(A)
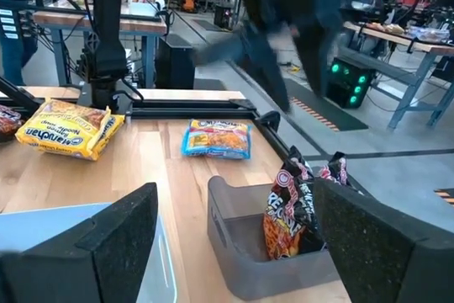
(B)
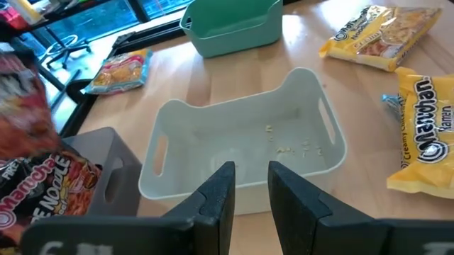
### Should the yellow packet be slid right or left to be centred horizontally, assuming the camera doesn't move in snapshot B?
left

